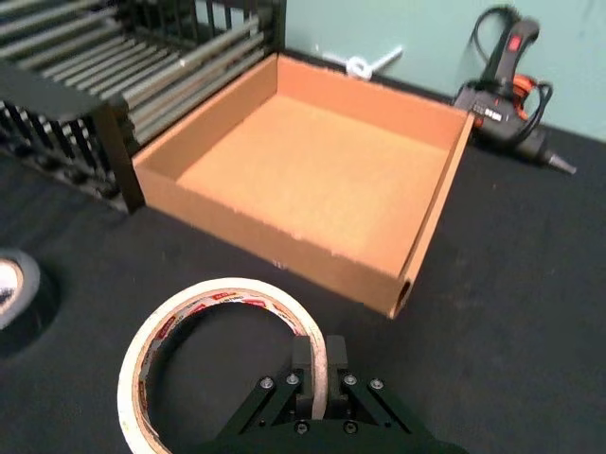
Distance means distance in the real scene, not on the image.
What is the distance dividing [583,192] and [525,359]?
188 mm

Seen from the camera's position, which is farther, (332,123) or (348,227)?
(332,123)

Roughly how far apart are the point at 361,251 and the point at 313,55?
1.049 ft

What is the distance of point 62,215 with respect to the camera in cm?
26.8

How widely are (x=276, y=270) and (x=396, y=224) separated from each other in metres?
0.10

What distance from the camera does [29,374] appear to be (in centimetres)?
19.4

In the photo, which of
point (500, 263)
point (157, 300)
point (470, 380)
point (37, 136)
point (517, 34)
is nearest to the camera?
point (470, 380)

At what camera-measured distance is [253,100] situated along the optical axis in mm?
359

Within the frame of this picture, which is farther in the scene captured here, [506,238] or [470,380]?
[506,238]

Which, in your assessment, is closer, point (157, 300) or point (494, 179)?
point (157, 300)

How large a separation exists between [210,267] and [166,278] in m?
0.03

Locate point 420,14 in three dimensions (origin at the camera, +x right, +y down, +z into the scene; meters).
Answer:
(0.119, -0.226, 0.382)

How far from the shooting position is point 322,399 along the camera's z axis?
0.543 feet

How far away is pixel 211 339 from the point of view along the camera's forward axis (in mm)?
213

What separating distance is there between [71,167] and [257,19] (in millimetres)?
204

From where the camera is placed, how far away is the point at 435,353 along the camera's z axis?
0.706 ft

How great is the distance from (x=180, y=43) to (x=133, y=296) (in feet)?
1.08

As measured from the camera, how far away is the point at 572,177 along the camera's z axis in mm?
333

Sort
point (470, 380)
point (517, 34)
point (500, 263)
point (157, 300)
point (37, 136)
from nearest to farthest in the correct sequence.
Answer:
1. point (470, 380)
2. point (157, 300)
3. point (500, 263)
4. point (37, 136)
5. point (517, 34)

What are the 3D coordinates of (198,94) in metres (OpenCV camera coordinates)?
(-0.086, -0.111, 0.298)

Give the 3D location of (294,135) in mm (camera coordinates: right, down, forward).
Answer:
(-11, -91, 348)

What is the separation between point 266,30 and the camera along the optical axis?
0.35 meters

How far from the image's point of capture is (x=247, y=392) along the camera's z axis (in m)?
0.19
